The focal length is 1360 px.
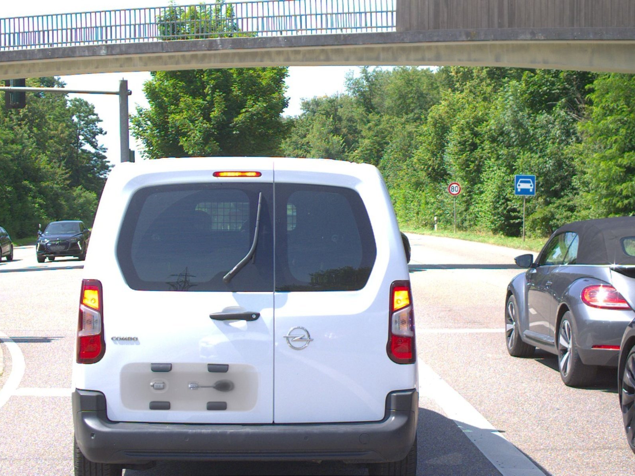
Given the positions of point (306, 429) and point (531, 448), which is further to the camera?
point (531, 448)

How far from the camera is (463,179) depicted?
7475 cm

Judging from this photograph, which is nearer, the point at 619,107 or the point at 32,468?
the point at 32,468

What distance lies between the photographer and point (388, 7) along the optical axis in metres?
36.2

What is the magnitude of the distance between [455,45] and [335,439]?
30852mm

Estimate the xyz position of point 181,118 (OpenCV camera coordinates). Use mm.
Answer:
(-4845, -4218, 48275)

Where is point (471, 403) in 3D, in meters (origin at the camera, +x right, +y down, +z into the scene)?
(1.25, 1.33, 11.02)

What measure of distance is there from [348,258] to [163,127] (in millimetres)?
42210

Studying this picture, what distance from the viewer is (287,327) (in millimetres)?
6592

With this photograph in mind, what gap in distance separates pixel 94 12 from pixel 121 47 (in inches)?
51.7

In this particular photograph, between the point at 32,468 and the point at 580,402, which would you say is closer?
the point at 32,468

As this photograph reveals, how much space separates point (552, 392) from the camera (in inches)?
462

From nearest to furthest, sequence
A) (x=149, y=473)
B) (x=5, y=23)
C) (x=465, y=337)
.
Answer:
(x=149, y=473) → (x=465, y=337) → (x=5, y=23)

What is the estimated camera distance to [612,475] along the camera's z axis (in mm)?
8012

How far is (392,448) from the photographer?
21.4ft

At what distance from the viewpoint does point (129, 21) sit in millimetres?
38405

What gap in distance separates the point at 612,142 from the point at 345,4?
18.1m

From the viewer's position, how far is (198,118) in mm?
46833

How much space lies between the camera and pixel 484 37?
35492 mm

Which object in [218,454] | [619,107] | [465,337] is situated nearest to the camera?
[218,454]

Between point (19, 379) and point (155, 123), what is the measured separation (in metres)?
37.8

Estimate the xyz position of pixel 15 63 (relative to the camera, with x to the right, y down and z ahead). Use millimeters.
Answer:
(-8927, -5136, 40019)

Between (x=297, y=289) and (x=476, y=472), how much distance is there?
221 centimetres
